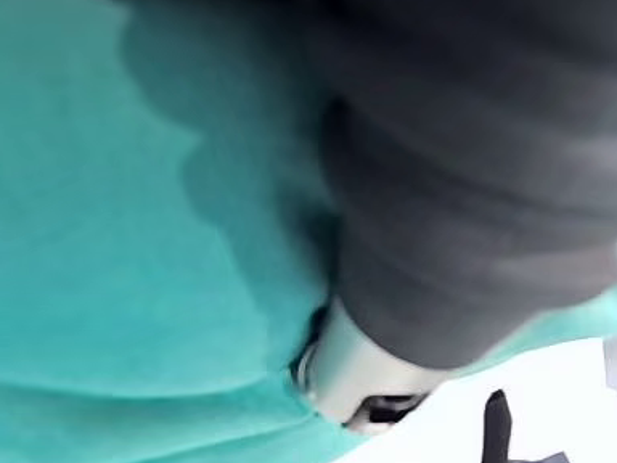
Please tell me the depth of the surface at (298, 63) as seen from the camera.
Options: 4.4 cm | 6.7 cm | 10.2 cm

6.7 cm

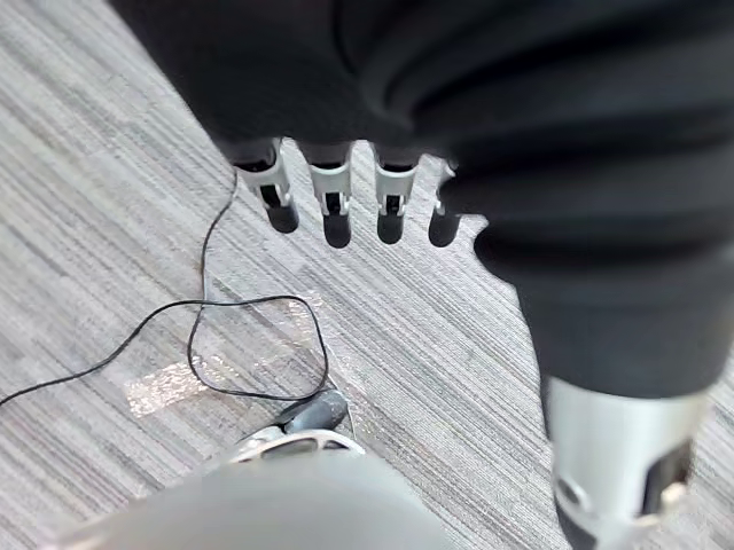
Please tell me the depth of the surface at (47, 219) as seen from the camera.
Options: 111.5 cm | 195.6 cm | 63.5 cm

63.5 cm

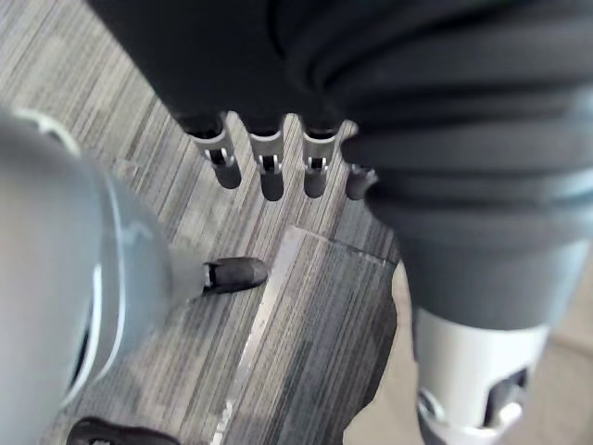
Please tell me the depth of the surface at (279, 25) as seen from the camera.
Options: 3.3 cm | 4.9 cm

4.9 cm

